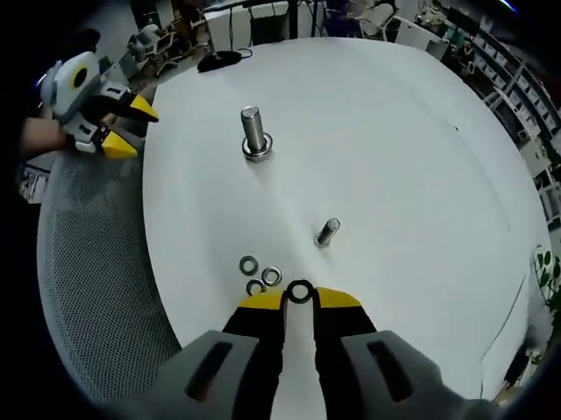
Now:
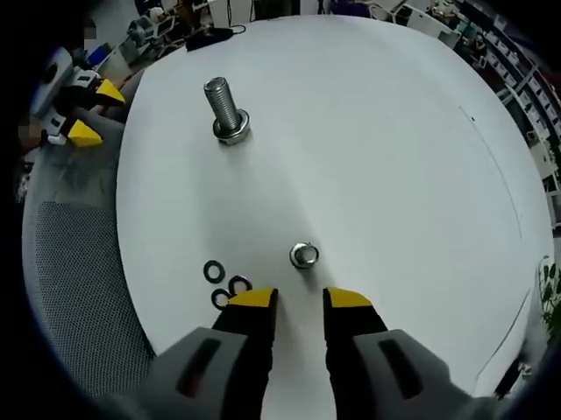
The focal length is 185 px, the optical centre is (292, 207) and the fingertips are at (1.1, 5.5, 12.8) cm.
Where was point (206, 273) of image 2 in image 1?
[242, 267]
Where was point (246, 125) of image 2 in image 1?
[270, 146]
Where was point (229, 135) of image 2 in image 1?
[255, 154]
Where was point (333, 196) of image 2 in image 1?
[340, 203]
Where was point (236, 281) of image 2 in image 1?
[268, 272]
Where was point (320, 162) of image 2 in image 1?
[329, 176]
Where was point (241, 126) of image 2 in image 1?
[266, 147]
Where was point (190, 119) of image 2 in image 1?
[215, 138]
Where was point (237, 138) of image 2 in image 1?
[263, 157]
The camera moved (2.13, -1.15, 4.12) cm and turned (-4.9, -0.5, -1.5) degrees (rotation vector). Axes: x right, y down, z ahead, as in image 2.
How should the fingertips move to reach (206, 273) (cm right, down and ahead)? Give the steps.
Same point in image 1: (242, 267)
Lens distortion: too large to triangulate
Depth ≈ 13.6 cm
Right of the camera ≈ -7.3 cm
Down from the camera ≈ 5.5 cm
Offset = (right, down, depth) - fingertips = (-7.3, 5.5, 13.6) - (1.1, 5.5, 12.8) = (-8.4, 0.0, 0.8) cm
Between the fingers? no
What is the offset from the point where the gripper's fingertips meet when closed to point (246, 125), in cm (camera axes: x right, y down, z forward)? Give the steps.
Same point in image 1: (270, 146)
Lens distortion: too large to triangulate
Depth ≈ 15.6 cm
Right of the camera ≈ -4.3 cm
Down from the camera ≈ -7.7 cm
Offset = (right, down, depth) - fingertips = (-4.3, -7.7, 15.6) - (1.1, 5.5, 12.8) = (-5.4, -13.2, 2.8) cm
Between the fingers? no
